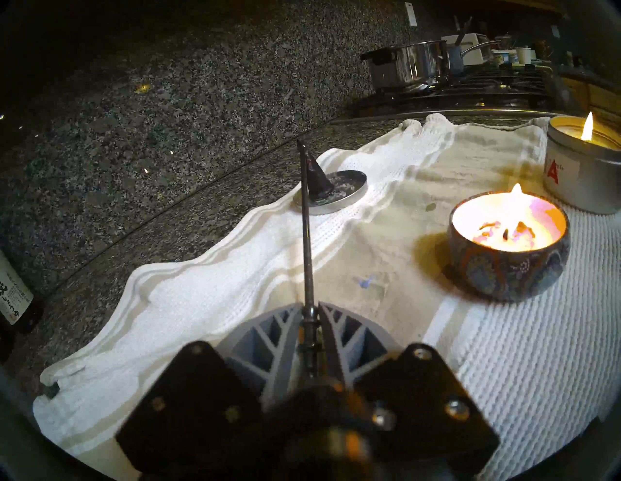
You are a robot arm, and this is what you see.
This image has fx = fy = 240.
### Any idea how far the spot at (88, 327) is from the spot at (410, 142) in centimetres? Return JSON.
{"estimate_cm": 45.2}

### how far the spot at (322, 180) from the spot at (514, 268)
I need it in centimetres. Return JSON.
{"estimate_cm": 17.6}

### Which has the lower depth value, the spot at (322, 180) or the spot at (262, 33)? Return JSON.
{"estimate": "spot at (322, 180)"}

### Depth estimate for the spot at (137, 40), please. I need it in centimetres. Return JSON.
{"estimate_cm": 31.0}

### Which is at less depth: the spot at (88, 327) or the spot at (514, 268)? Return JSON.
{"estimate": "spot at (514, 268)"}

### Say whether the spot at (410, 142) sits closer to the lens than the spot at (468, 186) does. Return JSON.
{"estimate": false}

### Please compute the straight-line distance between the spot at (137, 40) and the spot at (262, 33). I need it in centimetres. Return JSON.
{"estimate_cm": 27.4}

